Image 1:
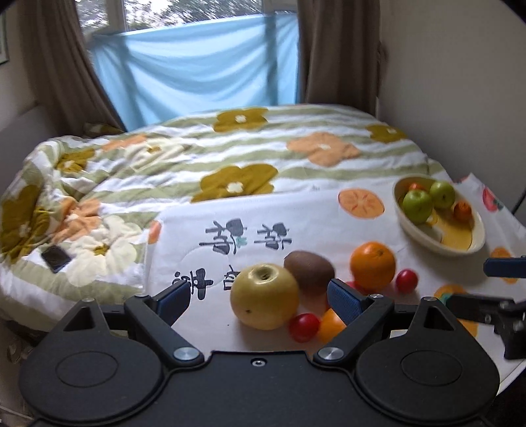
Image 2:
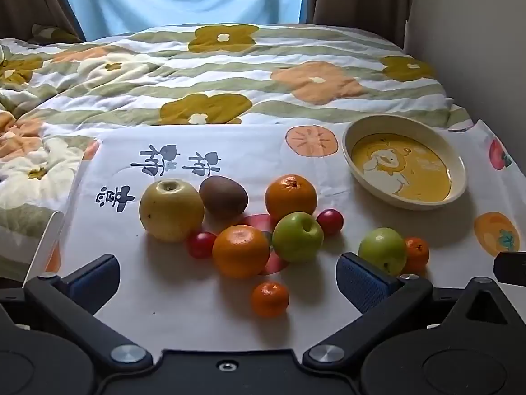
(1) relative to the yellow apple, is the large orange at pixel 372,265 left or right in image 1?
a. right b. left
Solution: a
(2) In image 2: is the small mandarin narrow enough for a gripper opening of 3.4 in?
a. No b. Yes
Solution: b
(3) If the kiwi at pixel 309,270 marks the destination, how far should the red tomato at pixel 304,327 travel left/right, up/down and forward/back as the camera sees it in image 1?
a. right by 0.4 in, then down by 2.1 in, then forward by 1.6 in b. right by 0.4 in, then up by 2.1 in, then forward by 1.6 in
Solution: b
